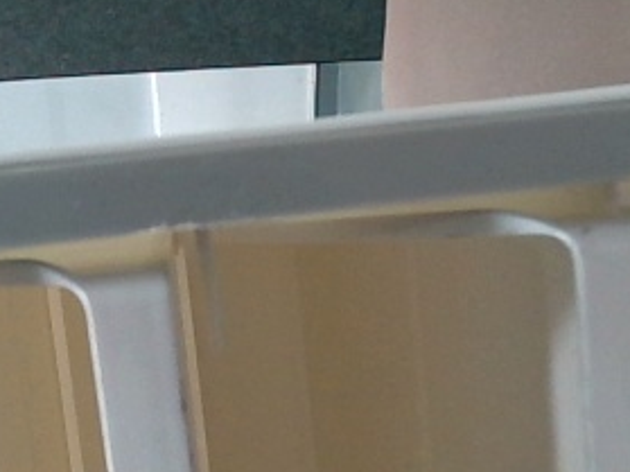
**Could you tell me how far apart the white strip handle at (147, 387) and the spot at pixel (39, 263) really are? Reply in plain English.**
Measured in 3D, the distance from the white strip handle at (147, 387) to the spot at pixel (39, 263) is 23 millimetres.

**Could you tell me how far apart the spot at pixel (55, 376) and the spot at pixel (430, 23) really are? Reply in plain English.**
Measured in 3D, the distance from the spot at pixel (55, 376) to the spot at pixel (430, 23) is 337 millimetres.

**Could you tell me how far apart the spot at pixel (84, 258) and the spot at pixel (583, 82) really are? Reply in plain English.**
Measured in 3D, the distance from the spot at pixel (84, 258) to the spot at pixel (583, 82) is 257 millimetres.

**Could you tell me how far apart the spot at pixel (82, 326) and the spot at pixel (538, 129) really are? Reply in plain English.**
Measured in 3D, the distance from the spot at pixel (82, 326) to the spot at pixel (538, 129) is 151 millimetres.

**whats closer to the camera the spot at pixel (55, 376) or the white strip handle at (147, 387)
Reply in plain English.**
Of the spot at pixel (55, 376) and the white strip handle at (147, 387), the one in front from the camera's view is the white strip handle at (147, 387).

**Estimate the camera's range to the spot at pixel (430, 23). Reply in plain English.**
From where the picture was taken, the spot at pixel (430, 23) is about 492 millimetres away.

